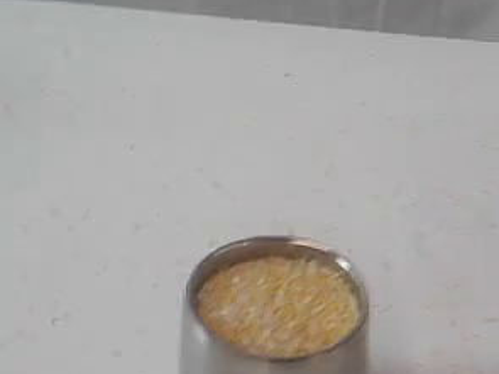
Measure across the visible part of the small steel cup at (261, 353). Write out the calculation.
Real size ≈ 6.8 cm
Endpoints: (181, 353), (367, 353)
Size in the image = 367 − 181 = 186 px
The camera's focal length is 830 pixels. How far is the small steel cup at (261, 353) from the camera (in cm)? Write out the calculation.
Depth = focal length × real size / size in the image = 830 × 6.8 / 186 = 30.3 cm
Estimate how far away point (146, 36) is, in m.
0.598
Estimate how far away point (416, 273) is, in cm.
44.0
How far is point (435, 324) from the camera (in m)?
0.413
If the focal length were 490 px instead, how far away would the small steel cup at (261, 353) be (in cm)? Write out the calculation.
Depth = focal length × real size / size in the image = 490 × 6.8 / 186 = 17.9 cm
